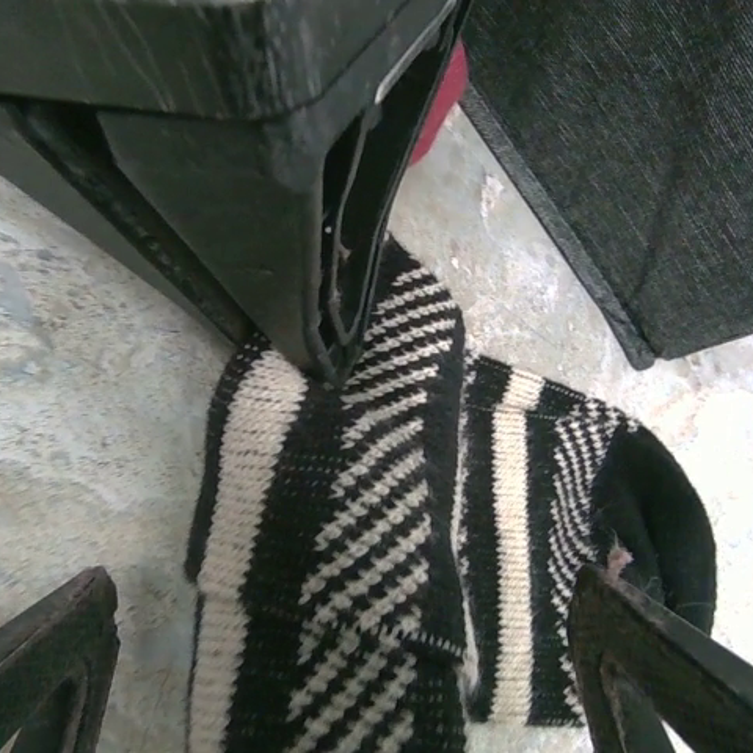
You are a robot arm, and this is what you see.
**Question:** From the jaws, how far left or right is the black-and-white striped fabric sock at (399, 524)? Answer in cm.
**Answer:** 1.0 cm right

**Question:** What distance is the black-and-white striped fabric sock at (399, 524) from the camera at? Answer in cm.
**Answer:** 10.9 cm

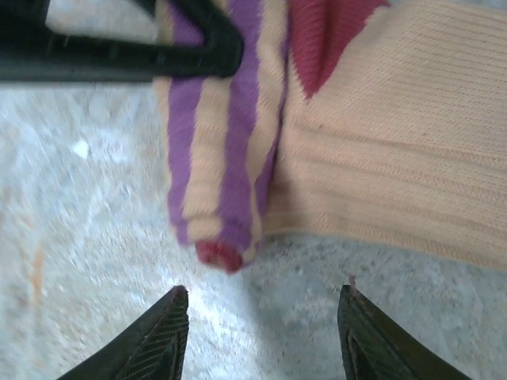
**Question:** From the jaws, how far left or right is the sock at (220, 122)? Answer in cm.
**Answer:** 1.4 cm left

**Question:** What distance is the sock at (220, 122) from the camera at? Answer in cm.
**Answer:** 10.0 cm

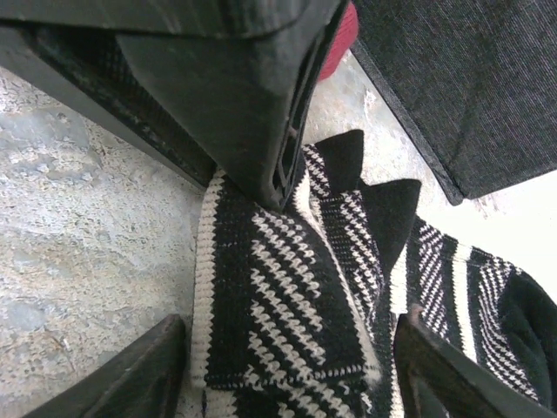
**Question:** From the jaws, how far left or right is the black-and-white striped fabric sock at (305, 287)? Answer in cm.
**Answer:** 0.4 cm right

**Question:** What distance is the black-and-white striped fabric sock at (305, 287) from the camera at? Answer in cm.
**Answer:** 8.9 cm

